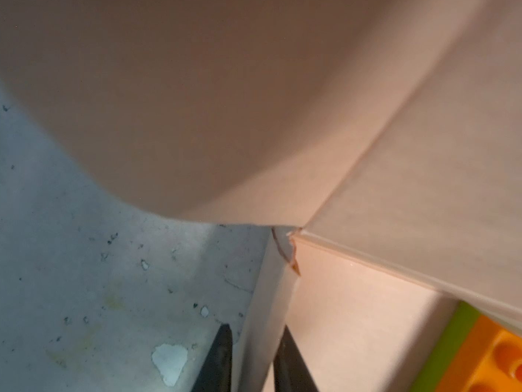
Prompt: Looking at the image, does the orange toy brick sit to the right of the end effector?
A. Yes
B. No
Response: A. Yes

